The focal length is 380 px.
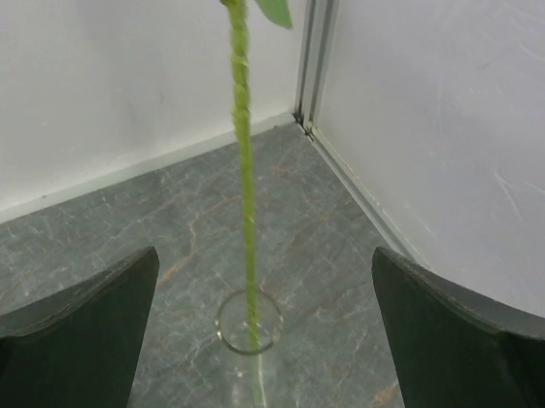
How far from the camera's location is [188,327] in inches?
15.79

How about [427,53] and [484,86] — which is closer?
[484,86]

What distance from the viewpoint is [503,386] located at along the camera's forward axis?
0.221 feet

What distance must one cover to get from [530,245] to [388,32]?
25.6 centimetres

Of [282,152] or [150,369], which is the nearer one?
[150,369]

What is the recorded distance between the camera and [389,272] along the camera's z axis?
0.130 m

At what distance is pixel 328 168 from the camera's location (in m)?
0.537

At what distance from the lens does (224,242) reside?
1.515 ft

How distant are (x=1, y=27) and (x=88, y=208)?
218mm

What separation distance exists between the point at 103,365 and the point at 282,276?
0.347 metres

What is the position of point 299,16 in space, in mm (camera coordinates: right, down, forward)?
(35, -243, 489)

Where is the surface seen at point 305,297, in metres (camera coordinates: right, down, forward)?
(0.037, 0.105, 0.426)

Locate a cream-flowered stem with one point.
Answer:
(243,163)

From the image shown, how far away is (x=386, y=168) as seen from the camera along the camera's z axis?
0.495m

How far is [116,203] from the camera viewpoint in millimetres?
488

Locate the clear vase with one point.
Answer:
[249,323]

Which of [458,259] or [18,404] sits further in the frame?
[458,259]

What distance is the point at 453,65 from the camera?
1.156 ft

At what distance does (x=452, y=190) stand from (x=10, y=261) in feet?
1.658
